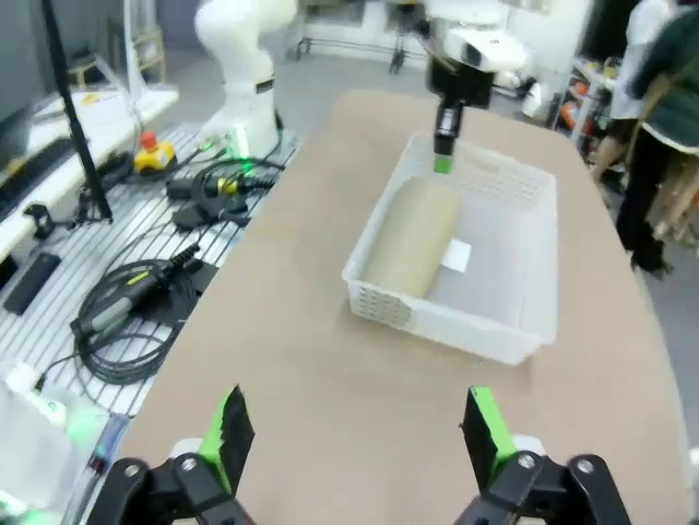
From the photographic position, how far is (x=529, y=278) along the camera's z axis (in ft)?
1.60

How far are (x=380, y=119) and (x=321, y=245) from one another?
16.48 inches

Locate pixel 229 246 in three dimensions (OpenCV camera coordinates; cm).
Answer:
(-22.2, -5.4, 69.8)

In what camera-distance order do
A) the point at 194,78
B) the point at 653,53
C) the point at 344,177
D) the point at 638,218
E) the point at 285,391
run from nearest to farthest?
the point at 285,391
the point at 344,177
the point at 653,53
the point at 638,218
the point at 194,78

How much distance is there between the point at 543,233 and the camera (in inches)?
19.05

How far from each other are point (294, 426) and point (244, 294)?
16.8 centimetres

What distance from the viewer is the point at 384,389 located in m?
0.37

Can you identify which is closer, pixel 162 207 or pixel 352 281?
pixel 352 281

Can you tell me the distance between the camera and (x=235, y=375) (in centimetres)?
36.8

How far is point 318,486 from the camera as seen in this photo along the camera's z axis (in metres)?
0.30

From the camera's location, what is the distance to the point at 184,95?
2.96 metres

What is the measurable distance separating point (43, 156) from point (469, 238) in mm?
1014

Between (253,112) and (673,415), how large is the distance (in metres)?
0.93

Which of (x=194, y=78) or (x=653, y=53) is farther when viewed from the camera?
(x=194, y=78)

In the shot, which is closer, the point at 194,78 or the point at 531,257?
the point at 531,257

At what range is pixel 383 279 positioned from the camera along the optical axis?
38.9 cm

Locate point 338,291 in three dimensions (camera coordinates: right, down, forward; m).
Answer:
(-0.016, 0.017, 0.453)

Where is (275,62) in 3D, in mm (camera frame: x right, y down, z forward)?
(-777, -2179, 3596)

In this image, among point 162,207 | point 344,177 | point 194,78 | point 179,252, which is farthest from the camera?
point 194,78

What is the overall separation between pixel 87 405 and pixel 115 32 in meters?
0.87

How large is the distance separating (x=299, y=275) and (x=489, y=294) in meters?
0.23

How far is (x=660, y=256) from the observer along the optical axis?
183.4cm

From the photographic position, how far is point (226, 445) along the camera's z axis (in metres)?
0.10
